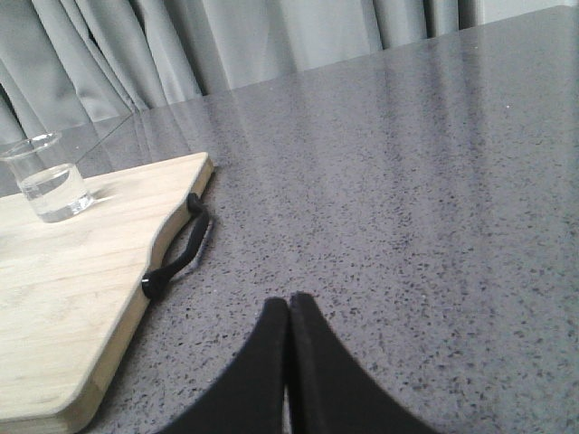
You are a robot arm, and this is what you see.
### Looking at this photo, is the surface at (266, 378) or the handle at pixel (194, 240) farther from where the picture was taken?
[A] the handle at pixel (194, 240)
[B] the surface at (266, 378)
A

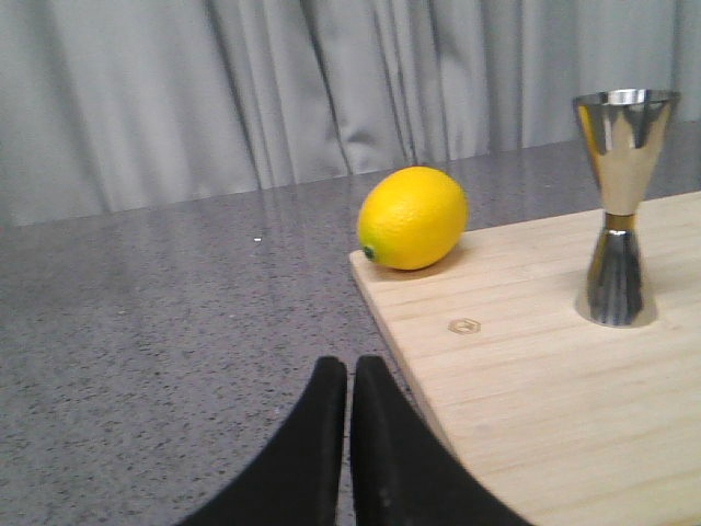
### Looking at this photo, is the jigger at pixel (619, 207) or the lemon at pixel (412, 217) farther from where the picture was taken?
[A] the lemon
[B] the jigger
A

